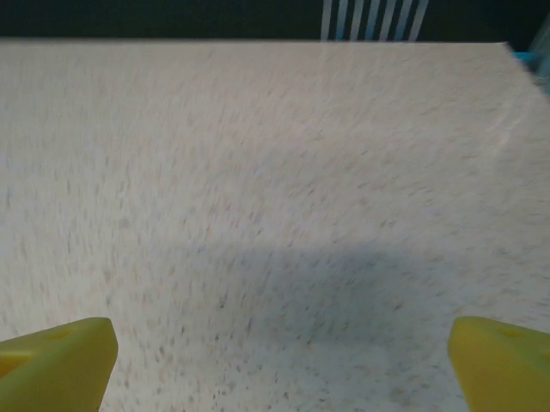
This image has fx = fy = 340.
1. From this vantage point, how far off is the spot at (223, 126)? Report lengths in metres.
0.324m
2. Is the spot at (525, 55) at less than 0.89m from the camera? True or false?
True
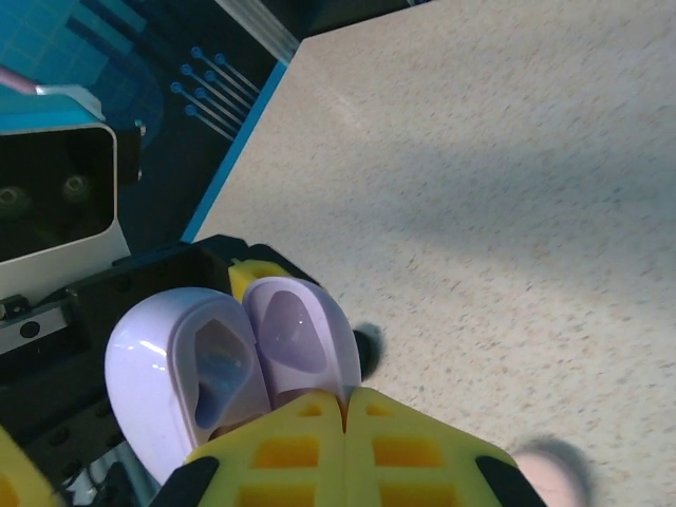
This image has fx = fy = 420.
3. From this vantage point, how far off is the spot at (346, 238)? Report lengths in metres.
0.463m
4. Is the spot at (194, 443) at less than 0.1m from the camera? True or false?
True
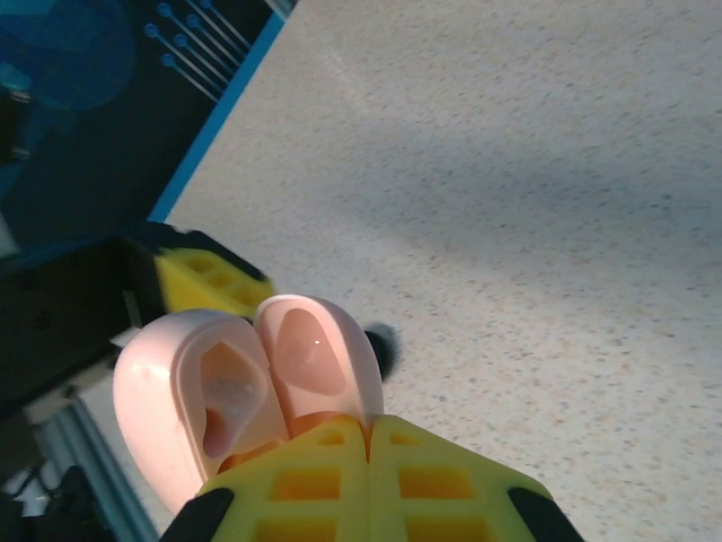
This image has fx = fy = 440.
5. From this vantage point, how far off is the spot at (491, 95)? Report lengths in metres.
0.413m
6. Is the spot at (419, 122) at less than 0.2m from the camera? True or false?
False
